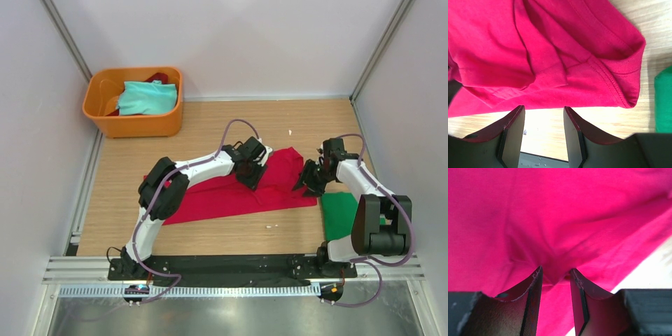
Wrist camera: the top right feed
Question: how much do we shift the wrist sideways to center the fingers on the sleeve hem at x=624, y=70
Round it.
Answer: Right: 3 in

